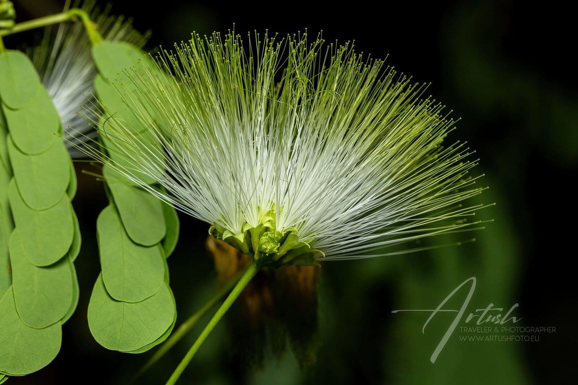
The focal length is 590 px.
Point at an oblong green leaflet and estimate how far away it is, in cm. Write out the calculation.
Position in the image: (40, 287)
Edges: (12, 232), (56, 322)
Size in the image = sqrt((56 - 12)^2 + (322 - 232)^2) = 100 px
Real size ≈ 1.5 cm
Distance from the camera = focal length * real size / size in the image = 590 * 1.5 / 100 = 8.8 cm
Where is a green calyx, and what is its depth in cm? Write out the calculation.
Position in the image: (270, 243)
Edges: (208, 229), (322, 254)
Size in the image = sqrt((322 - 208)^2 + (254 - 229)^2) = 117 px
Real size ≈ 1.7 cm
Distance from the camera = focal length * real size / size in the image = 590 * 1.7 / 117 = 8.6 cm
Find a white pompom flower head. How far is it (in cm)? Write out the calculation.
Position in the image: (293, 147)
Edges: (108, 112), (478, 193)
Size in the image = sqrt((478 - 108)^2 + (193 - 112)^2) = 379 px
Real size ≈ 5.8 cm
Distance from the camera = focal length * real size / size in the image = 590 * 5.8 / 379 = 9.0 cm
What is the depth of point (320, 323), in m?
0.106
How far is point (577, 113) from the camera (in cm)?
12.2
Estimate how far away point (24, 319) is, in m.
0.085
